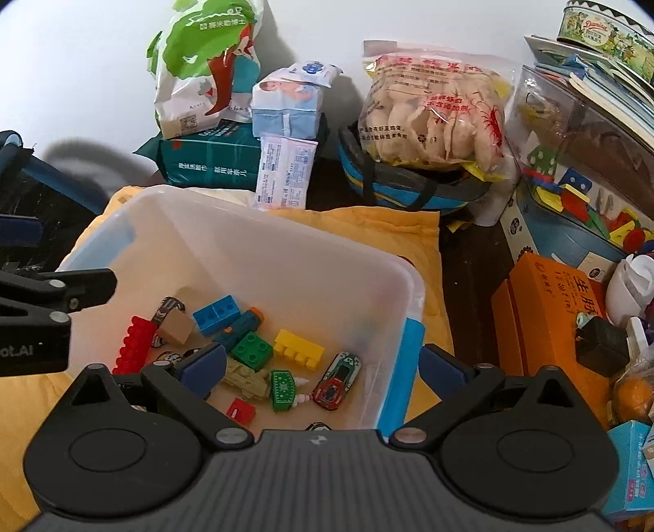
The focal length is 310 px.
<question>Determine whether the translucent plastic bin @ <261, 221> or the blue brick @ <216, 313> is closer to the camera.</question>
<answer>the translucent plastic bin</answer>
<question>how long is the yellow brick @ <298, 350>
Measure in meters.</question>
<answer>0.05 m</answer>
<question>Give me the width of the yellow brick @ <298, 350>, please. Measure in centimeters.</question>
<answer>3 cm</answer>
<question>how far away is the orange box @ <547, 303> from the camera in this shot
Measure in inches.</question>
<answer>11 in</answer>
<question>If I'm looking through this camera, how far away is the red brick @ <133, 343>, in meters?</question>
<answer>0.26 m</answer>
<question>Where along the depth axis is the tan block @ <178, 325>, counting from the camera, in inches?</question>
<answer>11 in</answer>
